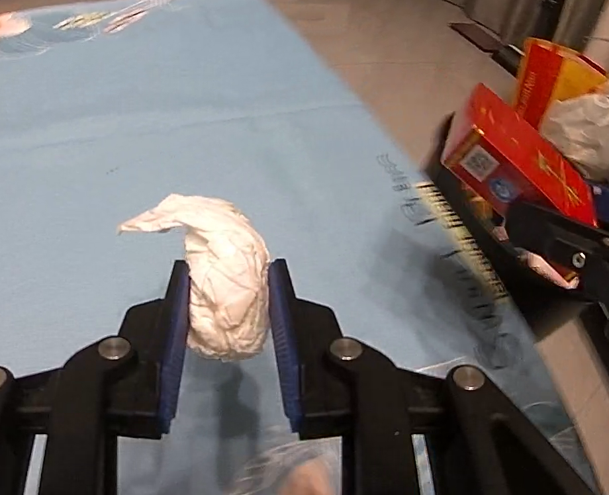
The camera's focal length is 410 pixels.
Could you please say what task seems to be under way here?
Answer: The gripper seems to be picking up a crumpled piece of white paper or tissue, perhaps to throw it away.
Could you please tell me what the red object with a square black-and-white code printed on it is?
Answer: It appears to be a red cardboard box or package.
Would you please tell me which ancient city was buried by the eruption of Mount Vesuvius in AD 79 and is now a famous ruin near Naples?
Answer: Pompeii
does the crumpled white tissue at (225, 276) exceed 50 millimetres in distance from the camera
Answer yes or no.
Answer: Yes.
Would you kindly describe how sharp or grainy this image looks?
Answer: The image is somewhat soft and grainy, with little fine detail.
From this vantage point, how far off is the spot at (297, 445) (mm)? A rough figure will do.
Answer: I'd estimate 174 millimetres.
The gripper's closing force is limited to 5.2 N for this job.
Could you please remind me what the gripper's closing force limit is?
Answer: 5.2 N
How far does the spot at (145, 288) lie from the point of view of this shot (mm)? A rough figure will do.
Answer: I'd say 199 millimetres.
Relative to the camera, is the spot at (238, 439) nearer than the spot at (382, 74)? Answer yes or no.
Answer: Yes.
